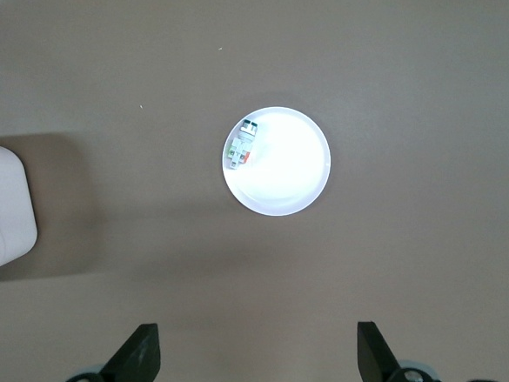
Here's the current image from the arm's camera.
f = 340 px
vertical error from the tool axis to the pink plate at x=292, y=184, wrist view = Up: 2 inches.
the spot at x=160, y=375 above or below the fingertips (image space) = Below.
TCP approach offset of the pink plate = 17 inches.
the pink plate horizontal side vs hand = Right.
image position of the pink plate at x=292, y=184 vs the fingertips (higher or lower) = Higher.
